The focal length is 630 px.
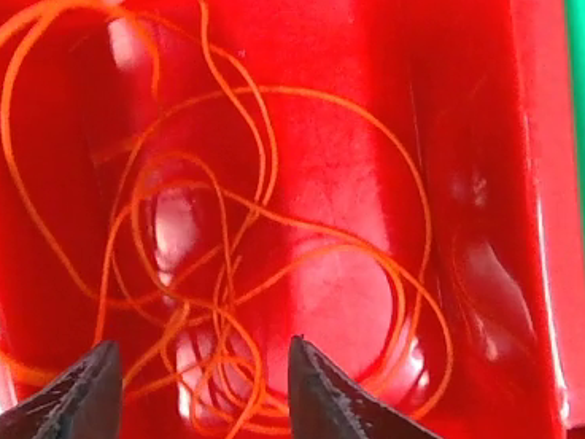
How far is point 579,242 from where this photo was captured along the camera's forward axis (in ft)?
0.385

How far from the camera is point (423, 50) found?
164 mm

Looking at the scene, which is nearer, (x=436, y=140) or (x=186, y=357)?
(x=436, y=140)

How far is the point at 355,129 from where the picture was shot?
0.616 feet

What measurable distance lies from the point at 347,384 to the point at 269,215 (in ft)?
0.272

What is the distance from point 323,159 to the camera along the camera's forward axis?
0.188 metres

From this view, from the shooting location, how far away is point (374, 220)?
0.191m

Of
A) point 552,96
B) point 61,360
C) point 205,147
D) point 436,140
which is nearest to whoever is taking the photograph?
point 552,96

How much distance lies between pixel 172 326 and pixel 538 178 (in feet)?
0.388

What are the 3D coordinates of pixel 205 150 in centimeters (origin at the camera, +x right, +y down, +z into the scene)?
(-2.6, -2.1, 18.8)

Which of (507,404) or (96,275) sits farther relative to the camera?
(96,275)

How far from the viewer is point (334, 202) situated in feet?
0.624

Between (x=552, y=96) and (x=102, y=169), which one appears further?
(x=102, y=169)

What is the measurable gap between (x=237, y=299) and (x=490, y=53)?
0.104 m

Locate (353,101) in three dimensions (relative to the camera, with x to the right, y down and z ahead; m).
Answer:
(0.017, -0.034, 0.187)

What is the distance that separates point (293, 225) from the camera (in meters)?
0.190

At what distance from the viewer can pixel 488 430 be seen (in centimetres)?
16.5

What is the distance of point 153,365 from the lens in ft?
0.635

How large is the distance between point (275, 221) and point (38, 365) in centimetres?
8.5

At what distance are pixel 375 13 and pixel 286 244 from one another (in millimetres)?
70

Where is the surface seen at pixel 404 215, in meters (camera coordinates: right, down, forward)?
(0.033, -0.001, 0.190)

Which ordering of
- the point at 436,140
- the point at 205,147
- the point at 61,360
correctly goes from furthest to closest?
the point at 205,147 → the point at 436,140 → the point at 61,360

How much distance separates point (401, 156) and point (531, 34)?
0.253 feet
